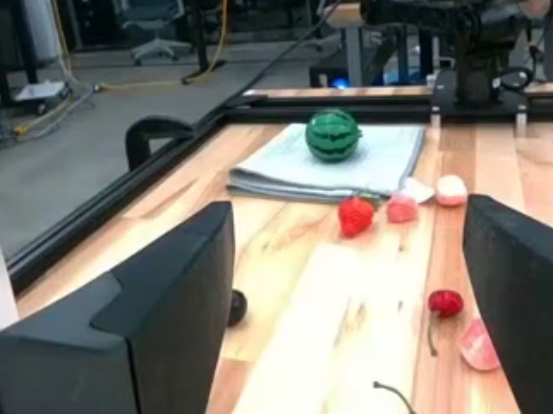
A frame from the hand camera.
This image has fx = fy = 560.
Query: What gripper opening do I need for the green ball (m)?
Result: ~0.060 m
Query: Please report the distance between the lens and the green ball. Report lengths in m.
Result: ~0.619 m
Query: Any idea how far the green ball at (332, 134) is from the red cherry at (354, 208) (m)?
Result: ~0.135 m
